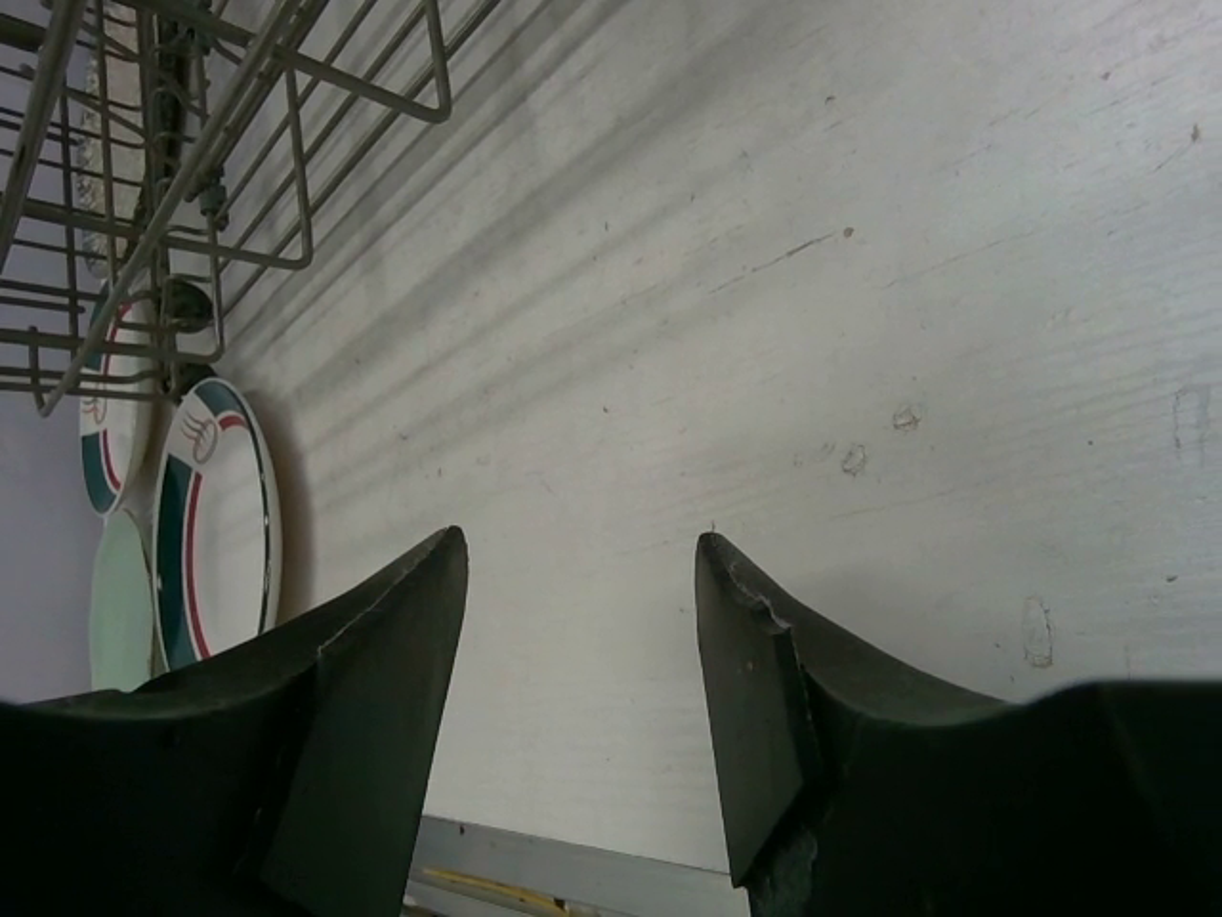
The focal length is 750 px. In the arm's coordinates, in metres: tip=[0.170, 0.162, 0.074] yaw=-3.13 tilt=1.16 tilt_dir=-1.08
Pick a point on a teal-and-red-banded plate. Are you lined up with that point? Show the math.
Teal-and-red-banded plate: at (218, 507)
Where the gripper would land if it went straight down: (762, 546)
Gap right in the image ≈ -0.394 m
Gap up in the image ≈ 0.010 m
Image right, in the arm's axes = (cos(yaw), sin(yaw)) = (cos(-3.13), sin(-3.13)) = (-1.000, -0.012)
Image up, in the arm's axes = (-sin(yaw), cos(yaw)) = (0.012, -1.000)
Move = gap right * image right + gap up * image up = -0.394 * (-1.000, -0.012) + 0.010 * (0.012, -1.000) = (0.394, -0.005) m
Target = tip + move = (0.170, 0.162) + (0.394, -0.005) = (0.564, 0.157) m
Length of the move = sqrt(0.394^2 + (-0.005)^2) = 0.394 m
Lined up (within 0.02 m)? 0.394 >= 0.02, so no
